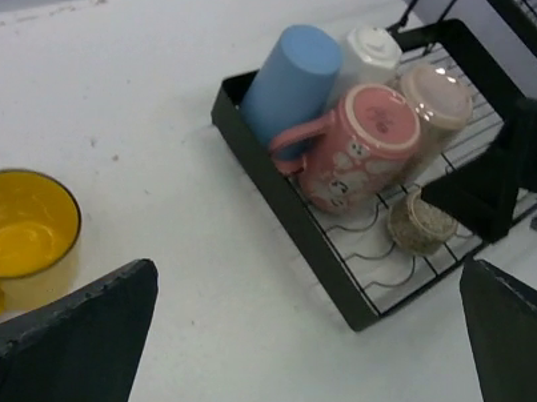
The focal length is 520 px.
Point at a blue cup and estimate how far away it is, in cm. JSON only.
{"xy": [289, 91], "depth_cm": 47.4}
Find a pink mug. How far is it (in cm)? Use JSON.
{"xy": [369, 133], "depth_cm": 45.8}
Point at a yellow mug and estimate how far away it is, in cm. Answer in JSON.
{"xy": [11, 224], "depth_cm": 41.9}
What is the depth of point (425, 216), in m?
0.55
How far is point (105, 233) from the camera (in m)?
0.48
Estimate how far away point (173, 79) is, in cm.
58.8
